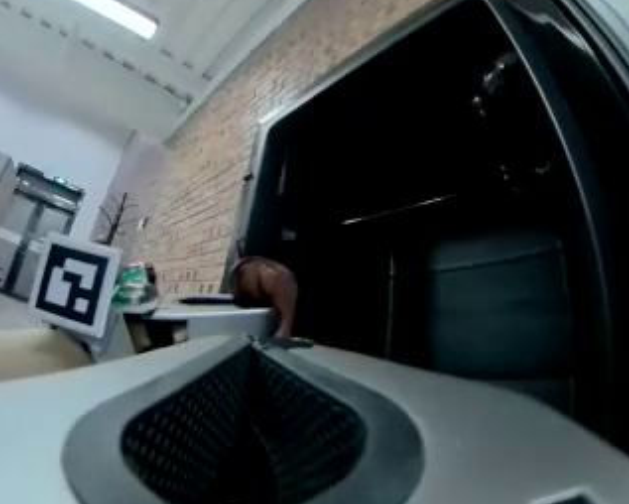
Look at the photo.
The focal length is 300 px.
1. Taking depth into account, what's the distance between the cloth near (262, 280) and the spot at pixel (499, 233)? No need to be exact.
~15 inches
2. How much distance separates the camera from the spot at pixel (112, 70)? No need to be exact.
~80 inches
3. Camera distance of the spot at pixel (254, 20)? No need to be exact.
~67 inches
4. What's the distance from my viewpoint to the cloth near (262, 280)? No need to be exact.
~9 inches
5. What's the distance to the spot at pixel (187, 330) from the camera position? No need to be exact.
~8 inches
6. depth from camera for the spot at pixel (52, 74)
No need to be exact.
~68 inches
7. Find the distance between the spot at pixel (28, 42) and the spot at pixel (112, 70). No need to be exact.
~34 inches
